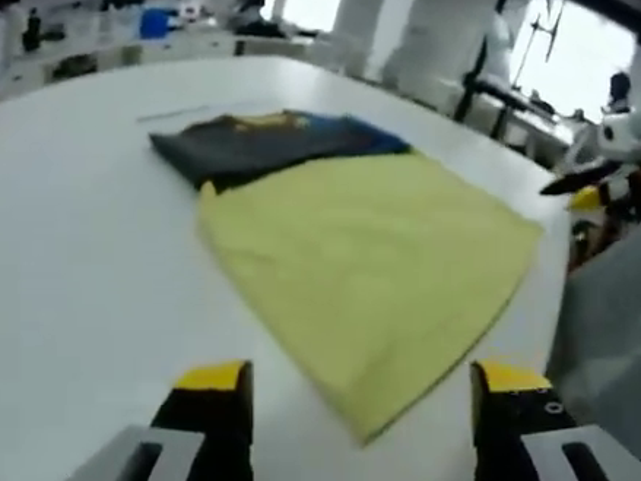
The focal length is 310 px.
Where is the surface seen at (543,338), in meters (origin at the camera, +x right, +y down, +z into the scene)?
(0.184, 0.084, 0.201)

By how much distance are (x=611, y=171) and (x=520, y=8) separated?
4.600 m

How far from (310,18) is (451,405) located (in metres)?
5.820

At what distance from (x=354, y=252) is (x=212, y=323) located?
0.125 m

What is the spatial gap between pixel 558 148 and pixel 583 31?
2.735 meters

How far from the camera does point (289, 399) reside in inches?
5.80

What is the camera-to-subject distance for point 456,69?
12.174ft

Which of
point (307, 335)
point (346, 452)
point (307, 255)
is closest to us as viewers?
point (346, 452)

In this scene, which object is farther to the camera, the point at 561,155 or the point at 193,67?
the point at 561,155

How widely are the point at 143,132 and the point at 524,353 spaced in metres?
0.509

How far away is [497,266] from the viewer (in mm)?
268

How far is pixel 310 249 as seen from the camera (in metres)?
0.242

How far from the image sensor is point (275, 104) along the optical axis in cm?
55.1

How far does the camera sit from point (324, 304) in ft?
0.663

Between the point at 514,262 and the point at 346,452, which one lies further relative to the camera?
the point at 514,262

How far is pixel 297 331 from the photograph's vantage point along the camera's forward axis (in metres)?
0.183

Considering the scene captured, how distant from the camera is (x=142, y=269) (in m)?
0.195

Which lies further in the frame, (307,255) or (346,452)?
(307,255)

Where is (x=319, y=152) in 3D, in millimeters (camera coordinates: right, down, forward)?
(-3, -110, 381)

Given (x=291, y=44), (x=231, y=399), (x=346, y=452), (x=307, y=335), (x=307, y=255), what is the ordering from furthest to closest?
1. (x=291, y=44)
2. (x=307, y=255)
3. (x=307, y=335)
4. (x=346, y=452)
5. (x=231, y=399)

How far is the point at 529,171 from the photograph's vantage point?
0.575 metres

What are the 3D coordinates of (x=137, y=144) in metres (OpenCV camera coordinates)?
(-0.243, -0.123, 0.343)

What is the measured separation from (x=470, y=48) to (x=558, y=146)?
109.84 inches
